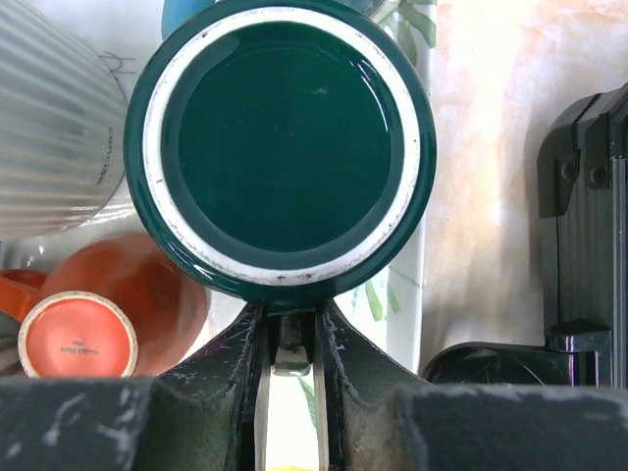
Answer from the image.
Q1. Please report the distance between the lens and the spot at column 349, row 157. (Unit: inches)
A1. 4.4 inches

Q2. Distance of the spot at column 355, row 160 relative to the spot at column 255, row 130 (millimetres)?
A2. 27 millimetres

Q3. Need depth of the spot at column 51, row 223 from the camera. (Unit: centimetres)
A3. 15.7 centimetres

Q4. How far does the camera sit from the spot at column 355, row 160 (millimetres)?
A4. 112 millimetres

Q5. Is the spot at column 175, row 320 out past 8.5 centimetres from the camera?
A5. yes

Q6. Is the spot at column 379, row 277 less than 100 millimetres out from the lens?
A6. no

